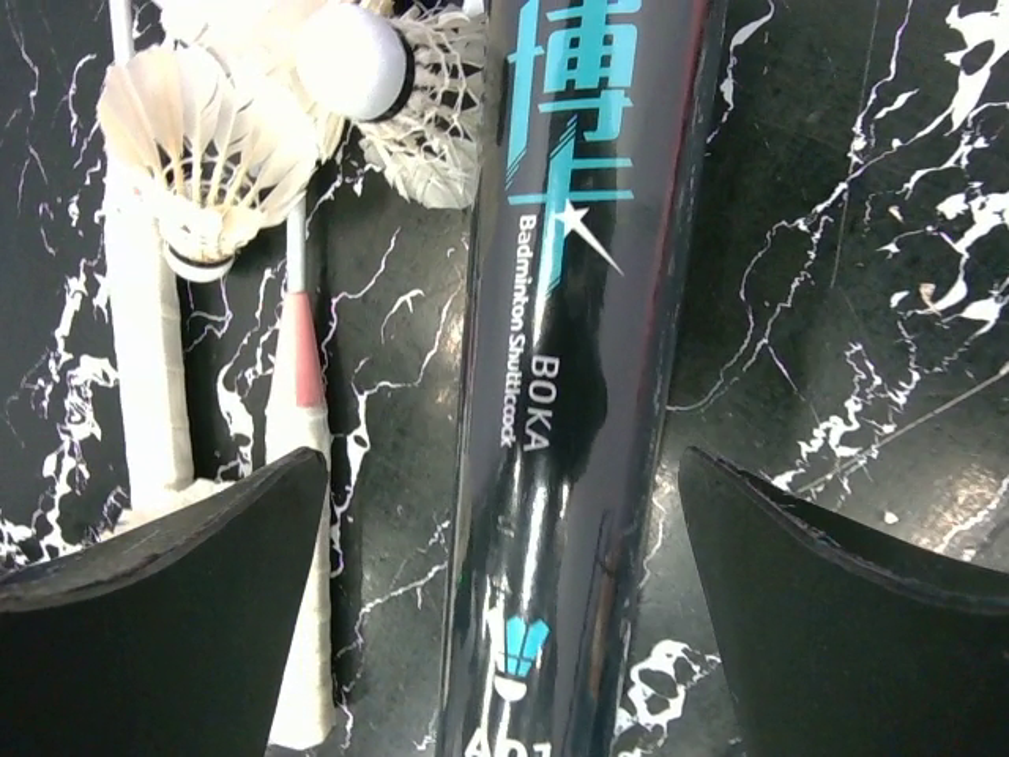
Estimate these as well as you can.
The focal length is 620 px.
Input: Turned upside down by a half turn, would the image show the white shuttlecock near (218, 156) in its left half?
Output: No.
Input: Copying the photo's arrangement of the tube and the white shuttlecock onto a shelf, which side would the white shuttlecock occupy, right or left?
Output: Left.
